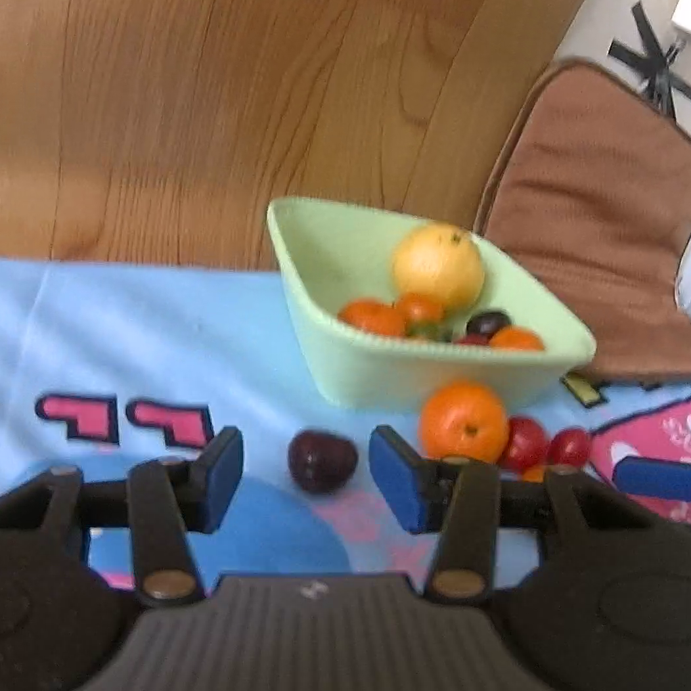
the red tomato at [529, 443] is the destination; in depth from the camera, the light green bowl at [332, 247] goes closer
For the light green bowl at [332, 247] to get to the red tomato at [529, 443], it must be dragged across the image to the right.
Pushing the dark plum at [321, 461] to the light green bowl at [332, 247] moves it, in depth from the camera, farther
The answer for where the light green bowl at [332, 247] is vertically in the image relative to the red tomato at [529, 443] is up.
